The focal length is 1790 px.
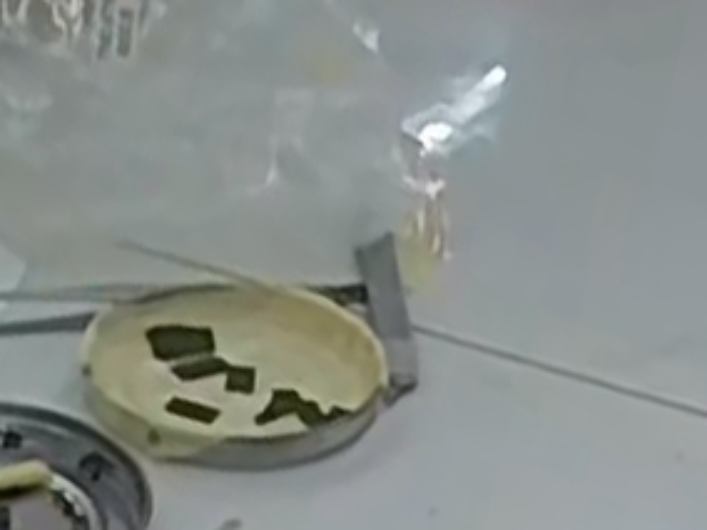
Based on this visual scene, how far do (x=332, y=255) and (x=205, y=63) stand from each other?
0.08 m

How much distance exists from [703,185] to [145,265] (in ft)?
2.18

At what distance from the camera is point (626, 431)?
48.8cm

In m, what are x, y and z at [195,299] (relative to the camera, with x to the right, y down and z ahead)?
(-0.045, 0.010, 0.507)

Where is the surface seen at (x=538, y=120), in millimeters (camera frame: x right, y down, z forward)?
(122, -95, 1176)

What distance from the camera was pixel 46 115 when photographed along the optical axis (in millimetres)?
546

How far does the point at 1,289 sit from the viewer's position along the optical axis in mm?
515

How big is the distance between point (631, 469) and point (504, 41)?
2.290ft

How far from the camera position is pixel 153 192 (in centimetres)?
55.7

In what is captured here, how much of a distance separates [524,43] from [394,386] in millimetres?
674

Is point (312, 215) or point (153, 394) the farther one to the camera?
point (312, 215)

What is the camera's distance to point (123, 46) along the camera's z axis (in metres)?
0.57

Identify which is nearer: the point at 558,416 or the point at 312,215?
the point at 558,416

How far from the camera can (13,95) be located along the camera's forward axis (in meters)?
0.54

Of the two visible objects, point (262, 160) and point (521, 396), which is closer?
point (521, 396)

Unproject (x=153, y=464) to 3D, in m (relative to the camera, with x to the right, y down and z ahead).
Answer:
(-0.049, 0.049, 0.443)

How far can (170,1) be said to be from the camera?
0.58 metres

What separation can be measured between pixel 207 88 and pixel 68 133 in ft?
0.18

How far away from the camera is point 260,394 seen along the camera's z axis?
0.48 m

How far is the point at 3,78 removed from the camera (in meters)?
0.54
